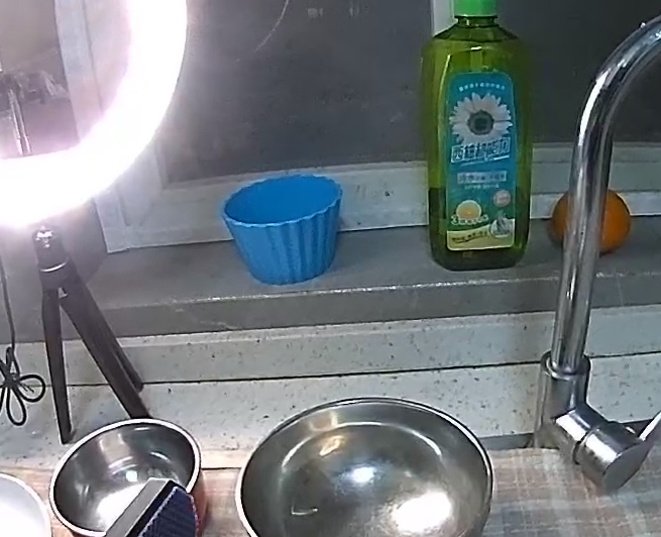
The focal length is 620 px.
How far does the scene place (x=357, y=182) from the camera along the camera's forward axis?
634mm

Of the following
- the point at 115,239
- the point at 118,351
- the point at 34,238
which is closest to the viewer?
the point at 34,238

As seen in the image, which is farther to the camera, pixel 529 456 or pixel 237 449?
pixel 237 449

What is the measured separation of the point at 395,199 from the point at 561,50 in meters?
0.232

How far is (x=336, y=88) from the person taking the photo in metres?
0.607

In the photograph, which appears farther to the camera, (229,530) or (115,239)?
(115,239)

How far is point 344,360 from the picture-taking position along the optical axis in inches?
22.53

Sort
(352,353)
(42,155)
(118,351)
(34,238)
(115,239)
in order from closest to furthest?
1. (42,155)
2. (34,238)
3. (118,351)
4. (352,353)
5. (115,239)

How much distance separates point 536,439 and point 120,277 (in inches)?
17.32

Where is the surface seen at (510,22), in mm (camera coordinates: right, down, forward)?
(169, -248, 567)

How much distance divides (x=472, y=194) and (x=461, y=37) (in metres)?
0.131

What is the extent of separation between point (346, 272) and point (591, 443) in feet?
0.927

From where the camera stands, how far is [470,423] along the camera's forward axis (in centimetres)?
50.2

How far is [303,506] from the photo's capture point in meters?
0.359

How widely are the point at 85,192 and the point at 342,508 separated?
279mm

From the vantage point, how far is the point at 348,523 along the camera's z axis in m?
0.356

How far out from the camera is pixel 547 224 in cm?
60.9

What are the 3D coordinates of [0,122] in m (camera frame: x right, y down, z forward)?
(-0.253, -0.111, 0.415)

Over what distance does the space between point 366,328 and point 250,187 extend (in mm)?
181

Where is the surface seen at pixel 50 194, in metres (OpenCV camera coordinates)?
(-0.206, -0.055, 0.420)

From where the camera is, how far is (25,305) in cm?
59.2

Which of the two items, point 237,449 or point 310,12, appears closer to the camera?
point 237,449

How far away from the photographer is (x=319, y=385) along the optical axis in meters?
0.575
